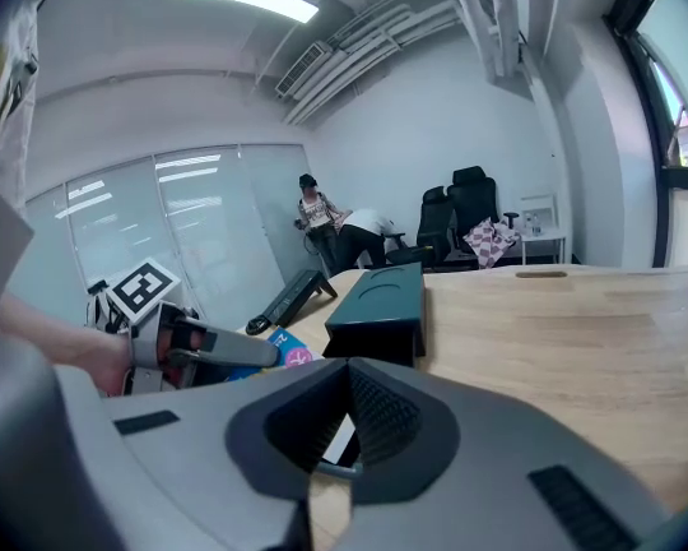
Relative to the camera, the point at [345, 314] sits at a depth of 31.6 cm.
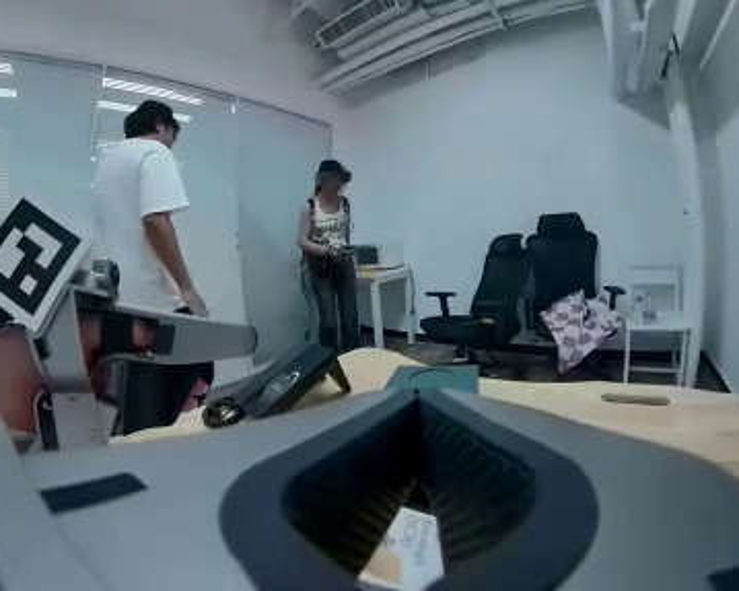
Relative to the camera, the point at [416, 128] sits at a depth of 268.6 cm.
